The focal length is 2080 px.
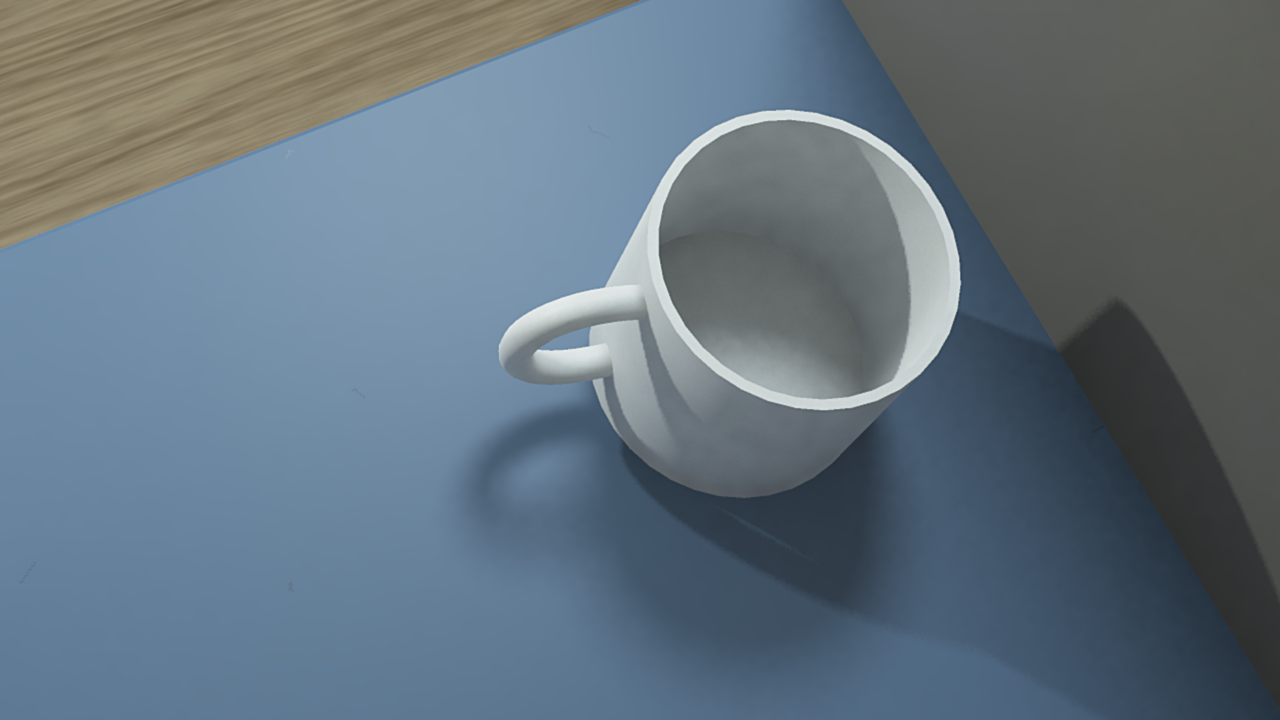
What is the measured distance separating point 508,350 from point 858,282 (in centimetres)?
12.5

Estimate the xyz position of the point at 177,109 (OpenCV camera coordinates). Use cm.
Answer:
(-31.3, -17.0, 140.6)

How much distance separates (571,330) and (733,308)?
0.10 metres

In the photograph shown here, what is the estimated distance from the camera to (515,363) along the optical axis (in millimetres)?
582

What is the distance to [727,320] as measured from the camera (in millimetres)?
647

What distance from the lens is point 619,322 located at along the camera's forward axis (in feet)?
1.96

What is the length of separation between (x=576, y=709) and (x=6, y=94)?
3.038 ft

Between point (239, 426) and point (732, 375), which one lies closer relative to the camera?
point (732, 375)

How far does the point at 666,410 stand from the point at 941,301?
84 millimetres

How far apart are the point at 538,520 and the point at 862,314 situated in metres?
0.12

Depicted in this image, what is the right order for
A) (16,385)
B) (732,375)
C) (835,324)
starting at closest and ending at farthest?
1. (732,375)
2. (16,385)
3. (835,324)

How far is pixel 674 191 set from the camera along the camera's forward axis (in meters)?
0.60

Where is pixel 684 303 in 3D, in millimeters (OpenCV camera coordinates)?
(14, -18, 646)

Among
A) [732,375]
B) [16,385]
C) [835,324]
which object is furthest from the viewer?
[835,324]

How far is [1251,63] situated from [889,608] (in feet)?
0.64

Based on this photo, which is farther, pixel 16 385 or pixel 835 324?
pixel 835 324

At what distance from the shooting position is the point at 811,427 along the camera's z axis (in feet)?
1.87

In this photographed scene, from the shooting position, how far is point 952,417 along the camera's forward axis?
657 mm

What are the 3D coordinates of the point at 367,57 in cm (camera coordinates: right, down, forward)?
(-19.1, -21.2, 145.2)

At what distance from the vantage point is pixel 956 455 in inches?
25.68

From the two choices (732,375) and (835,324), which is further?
(835,324)

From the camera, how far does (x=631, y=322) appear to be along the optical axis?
585 mm

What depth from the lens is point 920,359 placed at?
569 millimetres
